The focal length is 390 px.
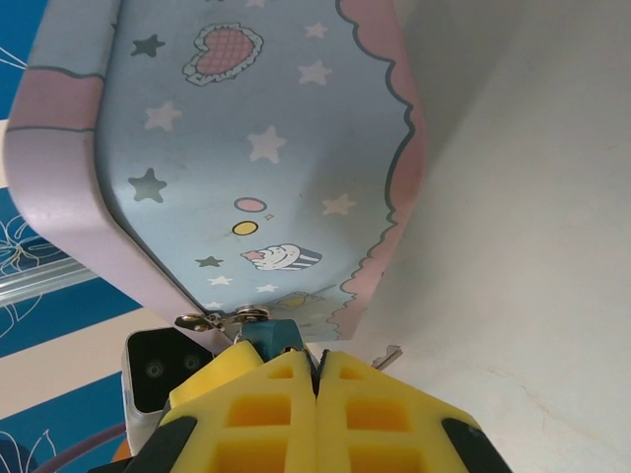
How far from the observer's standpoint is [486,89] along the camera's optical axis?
14.1cm

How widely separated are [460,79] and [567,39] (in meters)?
0.041

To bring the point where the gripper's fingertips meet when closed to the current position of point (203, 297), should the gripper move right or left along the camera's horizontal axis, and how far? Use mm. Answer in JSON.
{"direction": "left", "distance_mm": 32}

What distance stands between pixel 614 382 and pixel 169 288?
5.82 inches

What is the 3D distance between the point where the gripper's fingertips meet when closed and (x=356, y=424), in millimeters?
22

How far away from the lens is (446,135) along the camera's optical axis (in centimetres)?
16.5

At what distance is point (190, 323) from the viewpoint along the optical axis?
0.127m

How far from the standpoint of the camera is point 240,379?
76 mm

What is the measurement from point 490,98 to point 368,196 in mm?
95

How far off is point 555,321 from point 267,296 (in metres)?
0.110

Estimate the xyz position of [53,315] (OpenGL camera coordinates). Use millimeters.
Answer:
(-507, -159, -750)

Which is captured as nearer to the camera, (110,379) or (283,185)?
(283,185)

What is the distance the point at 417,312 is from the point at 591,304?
104mm

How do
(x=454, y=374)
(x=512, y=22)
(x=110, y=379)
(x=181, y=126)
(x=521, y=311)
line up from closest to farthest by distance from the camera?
(x=181, y=126)
(x=512, y=22)
(x=521, y=311)
(x=454, y=374)
(x=110, y=379)

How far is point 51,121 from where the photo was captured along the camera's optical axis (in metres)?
0.064

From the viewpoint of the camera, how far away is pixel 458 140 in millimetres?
159

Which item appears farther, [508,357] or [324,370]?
[508,357]

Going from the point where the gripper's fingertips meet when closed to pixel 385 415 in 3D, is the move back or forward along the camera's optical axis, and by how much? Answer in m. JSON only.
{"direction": "back", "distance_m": 0.021}

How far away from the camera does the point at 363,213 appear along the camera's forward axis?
8.0 centimetres

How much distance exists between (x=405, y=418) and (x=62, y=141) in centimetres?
7.5

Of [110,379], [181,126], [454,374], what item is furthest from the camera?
[110,379]

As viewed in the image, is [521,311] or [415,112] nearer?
[415,112]

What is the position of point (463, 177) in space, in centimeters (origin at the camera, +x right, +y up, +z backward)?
(6.4, 2.4, -16.3)

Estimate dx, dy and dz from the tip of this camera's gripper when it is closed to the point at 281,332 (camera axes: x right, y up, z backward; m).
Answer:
(-0.011, 0.004, -0.025)

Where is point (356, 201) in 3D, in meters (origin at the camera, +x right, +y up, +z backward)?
(0.009, 0.007, -0.076)

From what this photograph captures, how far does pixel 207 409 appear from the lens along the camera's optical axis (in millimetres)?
66

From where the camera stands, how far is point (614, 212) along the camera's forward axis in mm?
114
